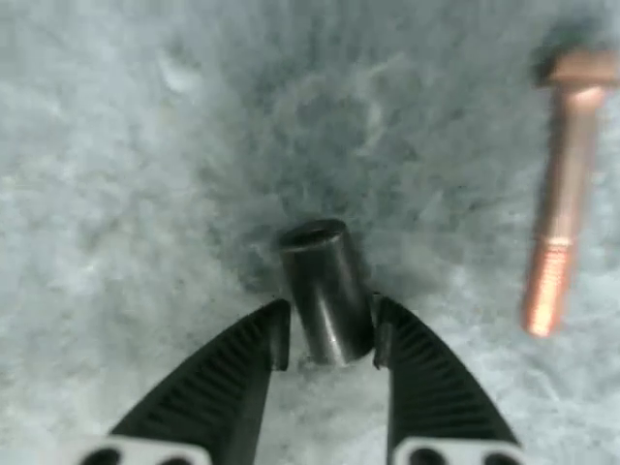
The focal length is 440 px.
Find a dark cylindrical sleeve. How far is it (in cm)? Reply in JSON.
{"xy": [325, 281], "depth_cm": 10.3}
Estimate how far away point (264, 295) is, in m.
0.121
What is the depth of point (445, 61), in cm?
10.5
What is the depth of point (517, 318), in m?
0.123
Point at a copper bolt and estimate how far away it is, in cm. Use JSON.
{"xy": [562, 194], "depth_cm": 11.0}
